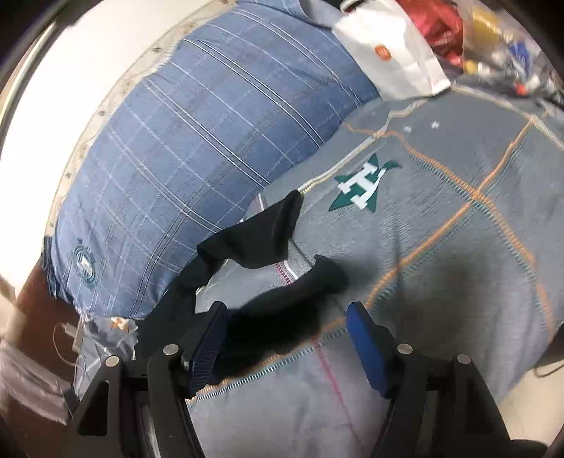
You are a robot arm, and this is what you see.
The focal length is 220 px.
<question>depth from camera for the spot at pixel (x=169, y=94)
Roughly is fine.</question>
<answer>approx. 35 cm</answer>
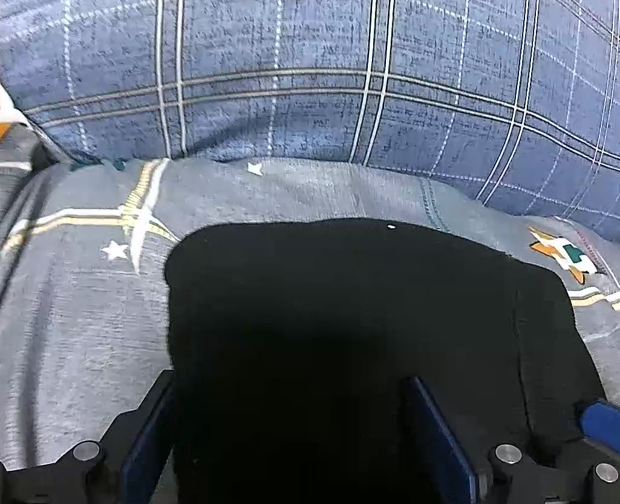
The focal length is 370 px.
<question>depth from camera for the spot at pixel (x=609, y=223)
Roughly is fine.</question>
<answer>approx. 42 cm</answer>
